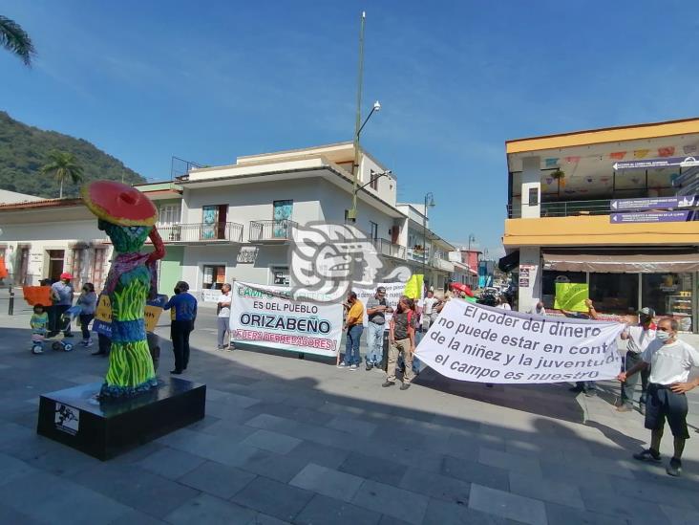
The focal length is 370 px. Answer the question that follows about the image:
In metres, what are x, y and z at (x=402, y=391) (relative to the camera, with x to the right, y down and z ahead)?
(0.94, 2.28, 6.50)

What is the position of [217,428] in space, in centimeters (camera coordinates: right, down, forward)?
(-160, 201, 445)

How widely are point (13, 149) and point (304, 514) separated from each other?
7250 centimetres

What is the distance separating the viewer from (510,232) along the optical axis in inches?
583

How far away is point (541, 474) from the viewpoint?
379cm

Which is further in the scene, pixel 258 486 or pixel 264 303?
pixel 264 303

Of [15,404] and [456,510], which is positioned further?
[15,404]

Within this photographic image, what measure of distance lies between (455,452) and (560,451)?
4.36 ft

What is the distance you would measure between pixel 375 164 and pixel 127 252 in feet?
79.5

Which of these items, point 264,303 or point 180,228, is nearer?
point 264,303

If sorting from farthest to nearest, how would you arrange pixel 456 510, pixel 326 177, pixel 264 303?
pixel 326 177, pixel 264 303, pixel 456 510

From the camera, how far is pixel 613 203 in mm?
13297

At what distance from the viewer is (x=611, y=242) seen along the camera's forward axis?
13.5m

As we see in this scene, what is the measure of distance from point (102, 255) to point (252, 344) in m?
22.4

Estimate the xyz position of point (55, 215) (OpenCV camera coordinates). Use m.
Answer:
(-21.92, -3.49, 27.42)

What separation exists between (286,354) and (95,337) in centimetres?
528

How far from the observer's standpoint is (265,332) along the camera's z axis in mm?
9133

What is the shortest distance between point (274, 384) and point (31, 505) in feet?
12.6

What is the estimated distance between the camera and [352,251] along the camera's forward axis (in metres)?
22.0

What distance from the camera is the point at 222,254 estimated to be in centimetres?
2222

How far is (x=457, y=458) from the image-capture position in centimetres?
403

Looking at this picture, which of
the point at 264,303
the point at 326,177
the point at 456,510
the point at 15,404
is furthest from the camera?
the point at 326,177

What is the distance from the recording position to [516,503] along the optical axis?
3246mm
